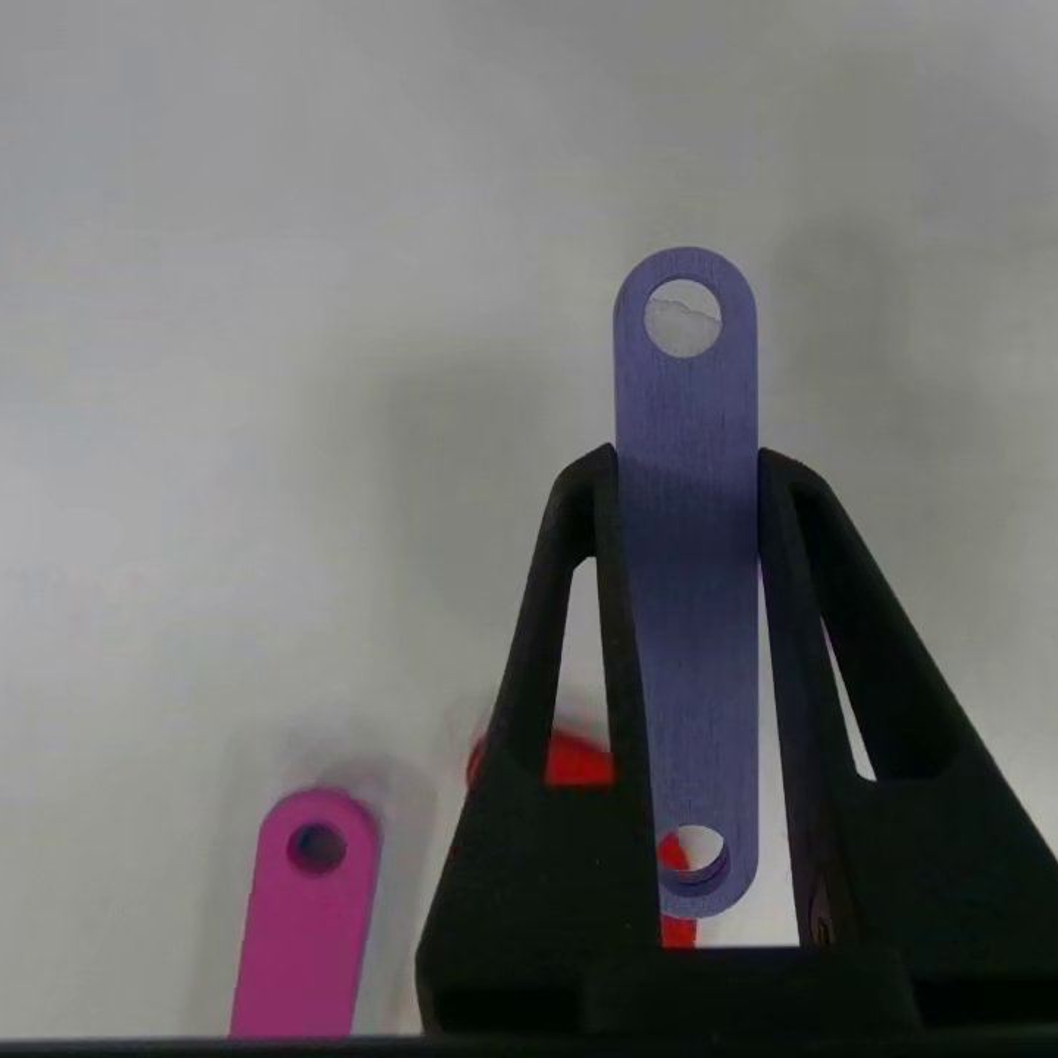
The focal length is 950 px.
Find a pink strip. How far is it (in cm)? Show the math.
Pixel: (315, 861)
Opposite edges: (249, 907), (368, 926)
Size in the image = √((368 - 249)² + (926 - 907)²) = 121 px
Physical size ≈ 2.0 cm
Distance = focal length × physical size / size in the image = 950 × 2.0 / 121 = 15.7 cm
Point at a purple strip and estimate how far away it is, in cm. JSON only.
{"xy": [681, 398], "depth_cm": 12.4}
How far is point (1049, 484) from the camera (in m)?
0.164
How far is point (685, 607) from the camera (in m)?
0.127
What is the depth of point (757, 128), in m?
0.155
